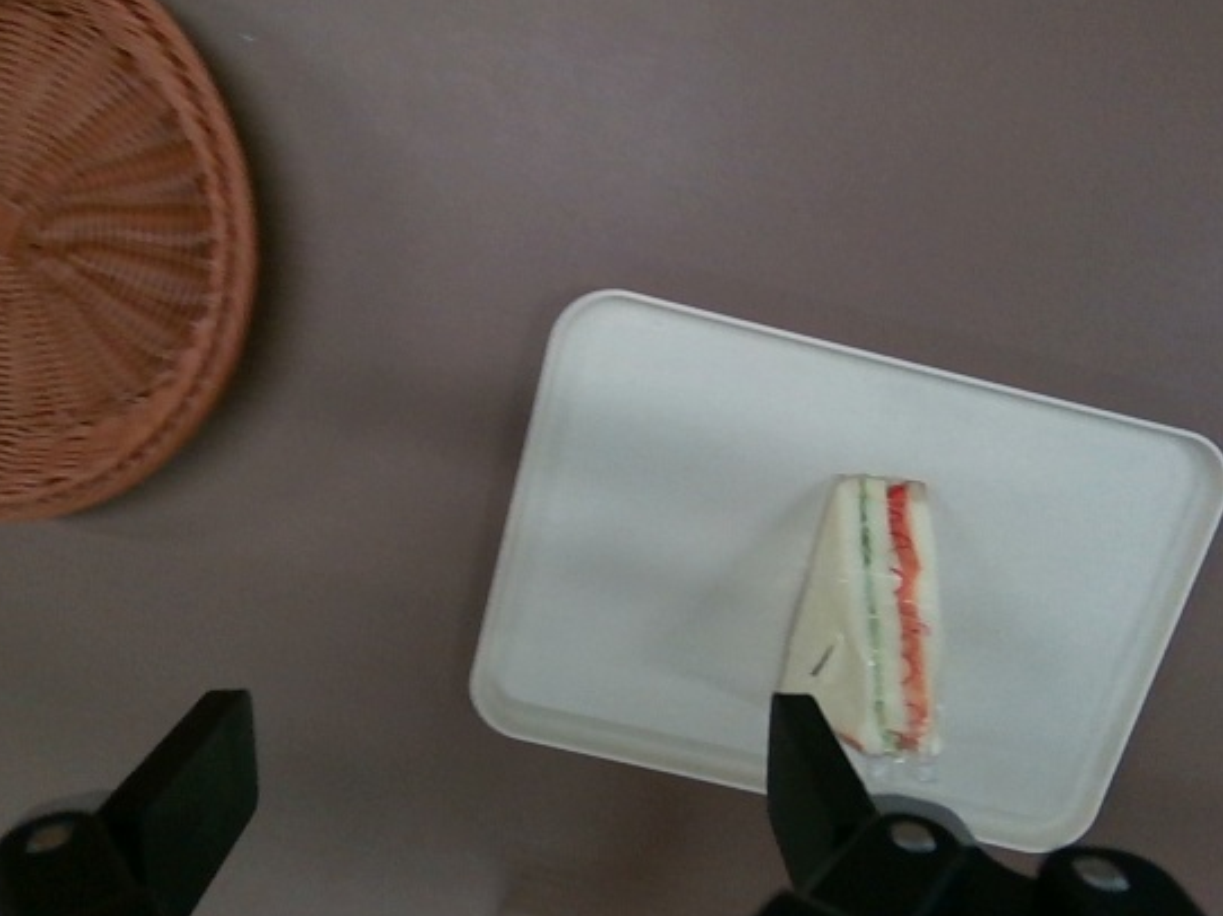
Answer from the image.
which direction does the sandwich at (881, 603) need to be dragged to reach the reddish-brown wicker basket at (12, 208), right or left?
left
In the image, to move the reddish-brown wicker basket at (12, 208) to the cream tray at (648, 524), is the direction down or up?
down
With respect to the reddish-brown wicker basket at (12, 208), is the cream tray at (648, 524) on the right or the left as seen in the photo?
right
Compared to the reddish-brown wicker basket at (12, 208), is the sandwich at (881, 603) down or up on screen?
down
